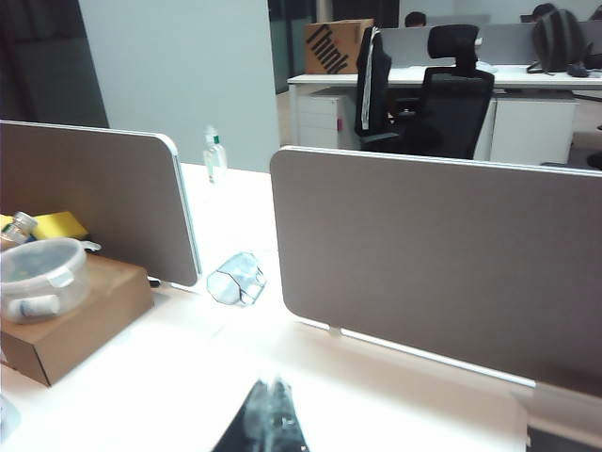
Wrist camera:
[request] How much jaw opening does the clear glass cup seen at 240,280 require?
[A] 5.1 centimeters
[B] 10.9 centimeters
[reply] B
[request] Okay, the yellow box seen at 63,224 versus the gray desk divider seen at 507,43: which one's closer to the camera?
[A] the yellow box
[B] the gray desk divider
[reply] A
